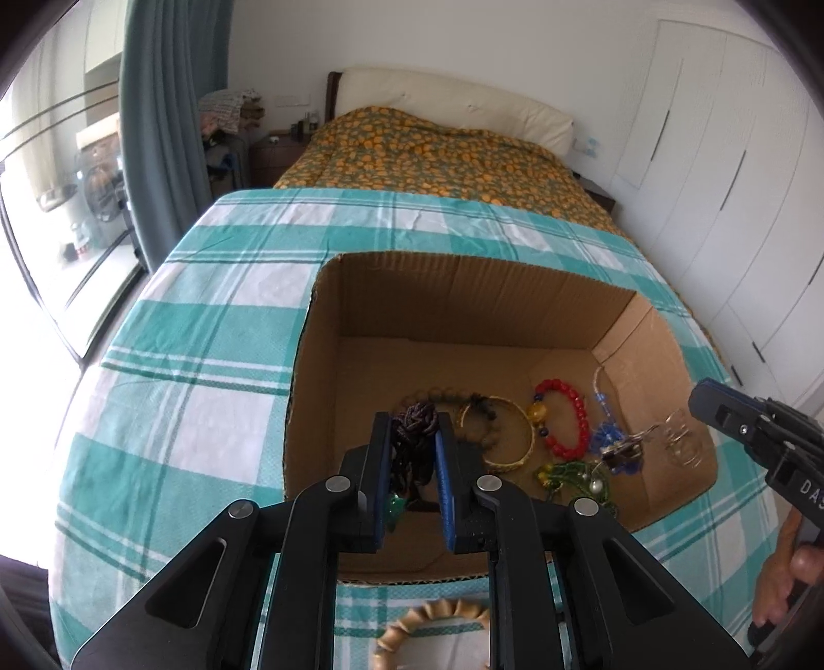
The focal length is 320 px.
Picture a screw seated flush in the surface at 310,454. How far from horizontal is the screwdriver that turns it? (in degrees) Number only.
10
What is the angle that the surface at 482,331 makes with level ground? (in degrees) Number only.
88
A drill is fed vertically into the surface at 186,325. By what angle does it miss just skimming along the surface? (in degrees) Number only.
90
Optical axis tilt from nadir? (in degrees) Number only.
43
